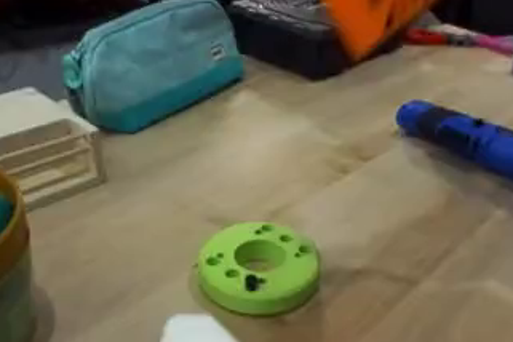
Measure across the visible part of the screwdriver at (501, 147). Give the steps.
Physical size ≈ 4.3 cm
Edges: (492, 172), (509, 130)
Size in pixels = √((509 - 492)² + (172 - 130)²) = 45 px
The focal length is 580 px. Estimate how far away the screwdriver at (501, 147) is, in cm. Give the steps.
Distance = focal length × physical size / size in pixels = 580 × 4.3 / 45 = 55.4 cm
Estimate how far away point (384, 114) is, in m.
0.688
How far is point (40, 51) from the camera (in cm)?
143.9
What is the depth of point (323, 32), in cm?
72.4
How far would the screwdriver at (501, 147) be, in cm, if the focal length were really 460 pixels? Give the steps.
Distance = focal length × physical size / size in pixels = 460 × 4.3 / 45 = 44.0 cm
